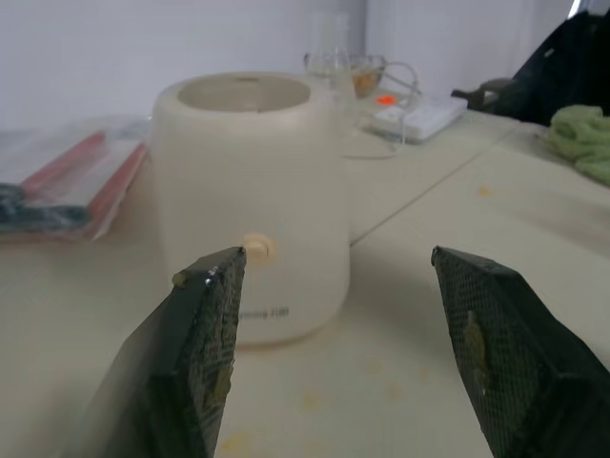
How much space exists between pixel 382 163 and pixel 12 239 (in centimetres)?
42.6

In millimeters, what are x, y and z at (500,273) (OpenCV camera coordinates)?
(39, 9, 74)

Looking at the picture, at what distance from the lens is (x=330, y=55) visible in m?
0.519

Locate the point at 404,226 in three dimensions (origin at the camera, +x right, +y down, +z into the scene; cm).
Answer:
(10.0, -0.3, 37.3)

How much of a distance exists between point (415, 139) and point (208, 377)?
20.91 inches

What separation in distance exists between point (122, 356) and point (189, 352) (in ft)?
0.038

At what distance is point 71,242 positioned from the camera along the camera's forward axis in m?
0.375

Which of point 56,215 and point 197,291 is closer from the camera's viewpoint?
point 197,291

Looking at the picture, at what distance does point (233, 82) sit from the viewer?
0.843 ft

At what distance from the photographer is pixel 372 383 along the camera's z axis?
0.769ft

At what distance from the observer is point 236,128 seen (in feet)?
0.627

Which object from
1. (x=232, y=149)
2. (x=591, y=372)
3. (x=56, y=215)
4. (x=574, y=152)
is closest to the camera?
(x=591, y=372)

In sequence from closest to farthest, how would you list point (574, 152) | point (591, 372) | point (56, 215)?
point (591, 372)
point (56, 215)
point (574, 152)

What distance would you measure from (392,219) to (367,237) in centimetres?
4.2

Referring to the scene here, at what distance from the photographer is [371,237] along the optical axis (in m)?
0.360

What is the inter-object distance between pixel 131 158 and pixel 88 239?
11.0 cm

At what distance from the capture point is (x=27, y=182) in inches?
13.24

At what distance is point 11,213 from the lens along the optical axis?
1.106 ft

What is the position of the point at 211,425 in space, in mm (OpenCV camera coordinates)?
(-17, 36, 69)

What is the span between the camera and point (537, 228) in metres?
0.377

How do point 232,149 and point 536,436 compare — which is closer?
point 536,436

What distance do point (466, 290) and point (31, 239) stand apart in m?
0.418

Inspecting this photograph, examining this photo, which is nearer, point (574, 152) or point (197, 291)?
point (197, 291)
